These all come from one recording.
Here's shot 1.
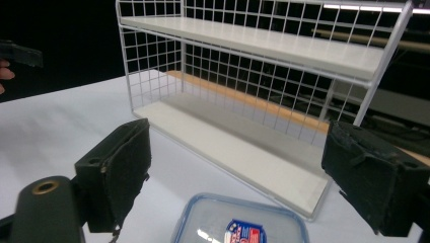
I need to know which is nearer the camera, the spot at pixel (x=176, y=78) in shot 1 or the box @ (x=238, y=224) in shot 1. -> The box @ (x=238, y=224) in shot 1
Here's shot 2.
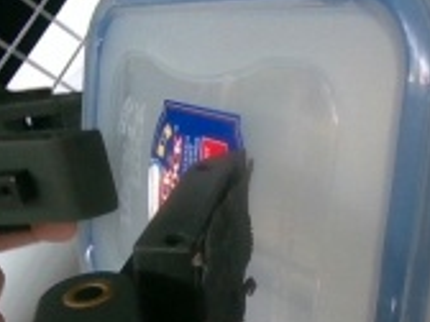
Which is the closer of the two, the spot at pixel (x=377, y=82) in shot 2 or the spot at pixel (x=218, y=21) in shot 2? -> The spot at pixel (x=377, y=82) in shot 2
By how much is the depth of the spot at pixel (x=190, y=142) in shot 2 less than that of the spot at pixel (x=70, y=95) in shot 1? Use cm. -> 42.0 cm
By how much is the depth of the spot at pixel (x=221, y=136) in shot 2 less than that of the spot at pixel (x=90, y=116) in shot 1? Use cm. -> 35.7 cm
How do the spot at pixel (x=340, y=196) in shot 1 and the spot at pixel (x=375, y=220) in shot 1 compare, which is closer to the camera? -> The spot at pixel (x=375, y=220) in shot 1
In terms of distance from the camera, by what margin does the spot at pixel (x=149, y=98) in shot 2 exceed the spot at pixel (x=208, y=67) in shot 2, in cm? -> Approximately 3.4 cm
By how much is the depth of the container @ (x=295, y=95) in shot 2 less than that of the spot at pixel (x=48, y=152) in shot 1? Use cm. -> 27.3 cm
